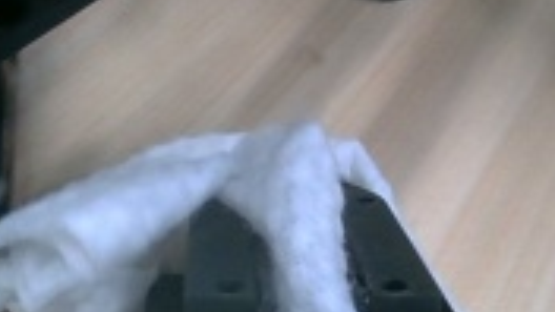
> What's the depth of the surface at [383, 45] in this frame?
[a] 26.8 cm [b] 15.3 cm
[b]
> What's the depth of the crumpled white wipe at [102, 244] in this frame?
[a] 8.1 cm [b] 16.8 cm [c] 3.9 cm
[a]
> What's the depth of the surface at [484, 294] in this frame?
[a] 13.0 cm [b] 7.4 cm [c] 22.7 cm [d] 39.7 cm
[a]
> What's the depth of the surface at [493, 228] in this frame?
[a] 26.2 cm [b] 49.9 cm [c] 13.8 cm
[c]
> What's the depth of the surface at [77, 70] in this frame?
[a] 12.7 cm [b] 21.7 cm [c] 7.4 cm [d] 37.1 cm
[a]
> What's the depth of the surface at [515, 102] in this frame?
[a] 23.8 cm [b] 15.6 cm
[b]
